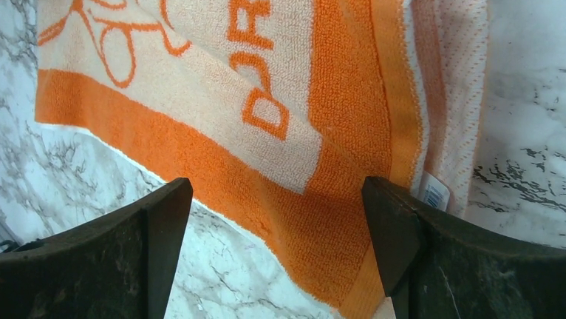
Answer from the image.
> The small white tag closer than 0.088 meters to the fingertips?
Yep.
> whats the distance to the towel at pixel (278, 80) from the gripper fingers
0.050 meters.
